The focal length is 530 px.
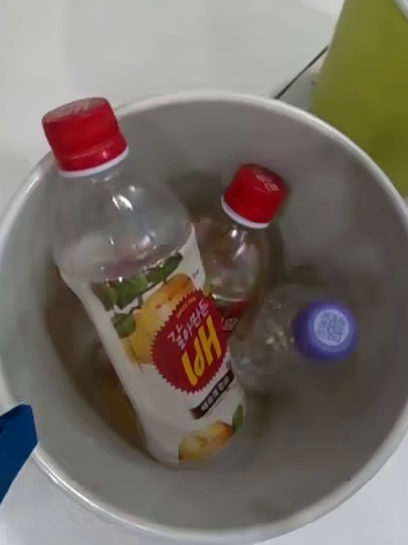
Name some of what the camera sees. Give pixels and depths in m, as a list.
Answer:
- gray bin [363, 238]: 0.294 m
- purple-capped bottle [297, 334]: 0.269 m
- plastic bottle [149, 293]: 0.247 m
- smaller amber bottle [243, 232]: 0.310 m

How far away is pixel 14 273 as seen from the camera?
9.80 inches

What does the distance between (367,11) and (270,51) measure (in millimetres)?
214

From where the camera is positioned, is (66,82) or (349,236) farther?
(66,82)

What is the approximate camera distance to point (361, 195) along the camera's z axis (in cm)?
28.1

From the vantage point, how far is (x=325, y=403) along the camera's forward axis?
1.028ft

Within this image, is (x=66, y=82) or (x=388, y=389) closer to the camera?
(x=388, y=389)

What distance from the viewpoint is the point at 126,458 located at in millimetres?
294

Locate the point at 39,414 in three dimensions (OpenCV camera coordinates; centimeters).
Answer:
(-7.4, 6.4, 24.5)

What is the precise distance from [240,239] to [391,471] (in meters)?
0.278

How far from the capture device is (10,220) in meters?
0.240

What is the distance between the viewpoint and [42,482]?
0.429m

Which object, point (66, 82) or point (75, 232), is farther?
point (66, 82)

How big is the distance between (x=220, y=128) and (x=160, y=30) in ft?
0.931

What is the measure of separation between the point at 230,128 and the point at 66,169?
9.7cm

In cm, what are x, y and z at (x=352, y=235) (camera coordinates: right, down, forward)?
(8.7, -2.2, 30.2)

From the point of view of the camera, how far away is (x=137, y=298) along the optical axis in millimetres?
248

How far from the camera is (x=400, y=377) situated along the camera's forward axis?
0.831 ft
